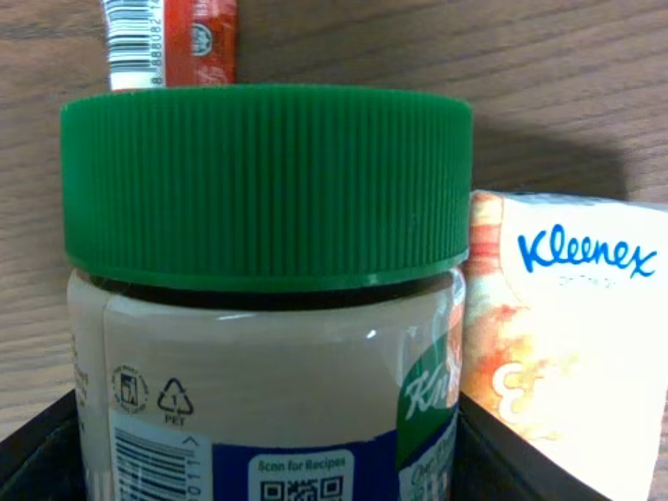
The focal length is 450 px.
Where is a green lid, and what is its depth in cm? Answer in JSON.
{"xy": [253, 188], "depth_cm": 5.4}
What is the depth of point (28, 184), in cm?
12.6
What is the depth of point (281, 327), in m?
0.056
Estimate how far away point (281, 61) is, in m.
0.118
